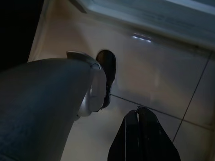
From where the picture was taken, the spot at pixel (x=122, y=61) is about 25.3 inches away.
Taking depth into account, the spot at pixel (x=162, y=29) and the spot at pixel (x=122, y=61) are 6.8 inches apart.
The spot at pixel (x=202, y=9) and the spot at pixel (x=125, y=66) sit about 13.1 inches from each other.
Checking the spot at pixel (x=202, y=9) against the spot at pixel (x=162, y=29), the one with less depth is the spot at pixel (x=202, y=9).
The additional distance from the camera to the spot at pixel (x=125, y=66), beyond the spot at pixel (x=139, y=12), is 5.3 inches.
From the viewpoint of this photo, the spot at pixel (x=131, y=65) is 25.3 inches away.
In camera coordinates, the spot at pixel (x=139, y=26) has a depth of 22.7 inches.
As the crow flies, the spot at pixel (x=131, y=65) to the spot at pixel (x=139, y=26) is 5.3 inches.
